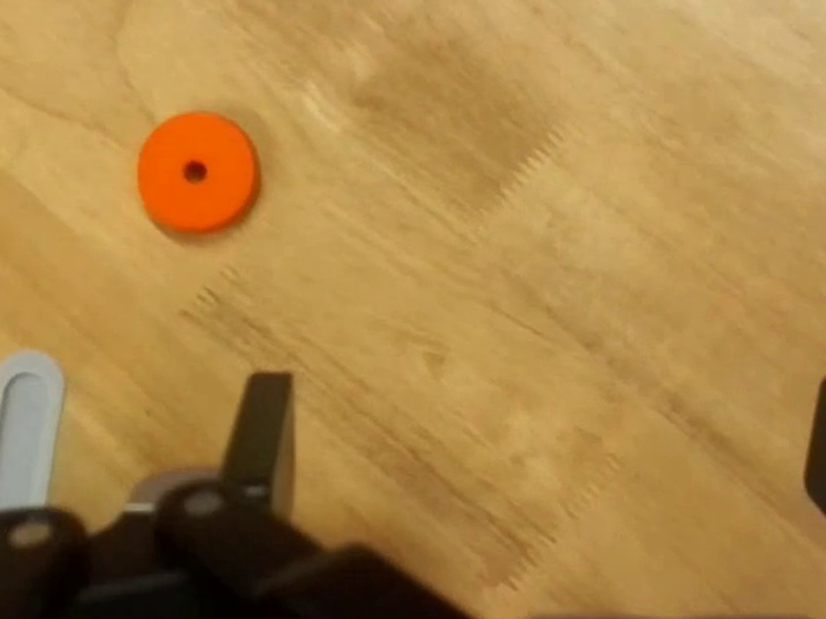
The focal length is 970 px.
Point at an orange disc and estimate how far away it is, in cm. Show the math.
Pixel: (198, 166)
Endpoints: (137, 172), (257, 172)
Size in pixels = 257 - 137 = 120 px
Actual size ≈ 3.7 cm
Depth = focal length × actual size / size in pixels = 970 × 3.7 / 120 = 29.9 cm
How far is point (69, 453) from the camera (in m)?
0.301
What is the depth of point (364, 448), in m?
0.303
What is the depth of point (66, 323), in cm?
30.2
